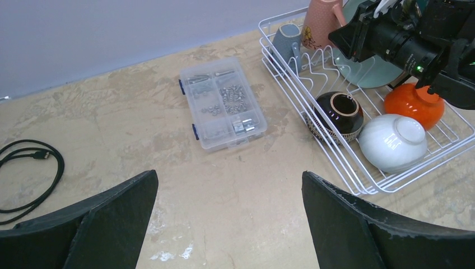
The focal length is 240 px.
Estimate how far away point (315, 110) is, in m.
0.461
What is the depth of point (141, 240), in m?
0.126
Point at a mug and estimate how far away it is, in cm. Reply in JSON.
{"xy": [285, 41], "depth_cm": 49.3}
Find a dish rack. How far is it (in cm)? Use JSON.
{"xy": [319, 79], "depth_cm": 58.1}
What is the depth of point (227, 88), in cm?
52.5
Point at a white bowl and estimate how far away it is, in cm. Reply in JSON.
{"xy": [393, 141], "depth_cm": 41.8}
